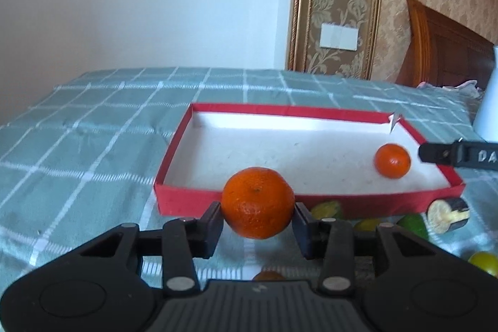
Query: Is the bigger orange at column 257, row 203 small enough across to fit a 5 centimetres opening? Write 1 for yes and 0 for no.
Result: 1
